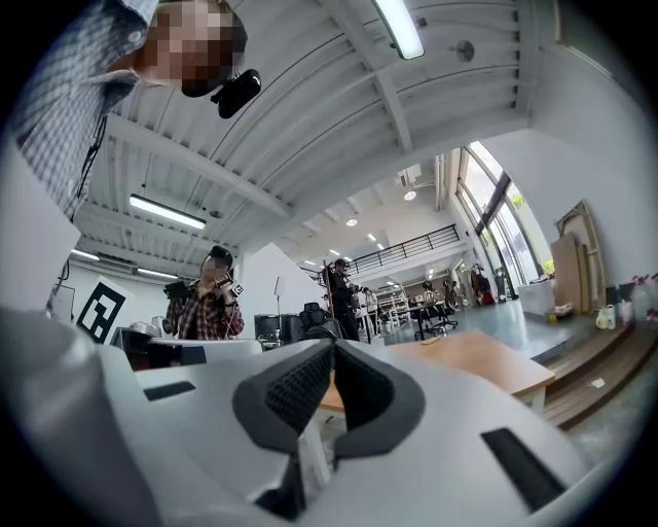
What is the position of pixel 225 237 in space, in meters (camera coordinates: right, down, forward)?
(-2.284, -0.577, 2.895)

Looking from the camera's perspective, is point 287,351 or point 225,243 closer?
point 287,351

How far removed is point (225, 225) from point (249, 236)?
0.54 metres

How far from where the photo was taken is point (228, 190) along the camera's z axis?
186.1 cm

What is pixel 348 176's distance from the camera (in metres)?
1.94

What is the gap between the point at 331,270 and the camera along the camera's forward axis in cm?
169.5

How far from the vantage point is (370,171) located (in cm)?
177.0

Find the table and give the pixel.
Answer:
[469, 359]

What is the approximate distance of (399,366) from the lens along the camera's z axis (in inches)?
2.66

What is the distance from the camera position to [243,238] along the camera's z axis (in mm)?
3043

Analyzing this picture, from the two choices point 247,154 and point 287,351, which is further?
point 247,154

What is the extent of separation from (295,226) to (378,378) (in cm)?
268.8

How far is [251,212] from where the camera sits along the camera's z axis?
2.40m

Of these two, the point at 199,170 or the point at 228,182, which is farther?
the point at 228,182

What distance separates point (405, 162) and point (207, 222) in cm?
334.5

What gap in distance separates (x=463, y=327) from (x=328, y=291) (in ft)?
9.93

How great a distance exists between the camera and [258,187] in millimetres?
1942

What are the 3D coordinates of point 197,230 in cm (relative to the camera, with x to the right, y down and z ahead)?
(-268.4, -68.2, 247.4)
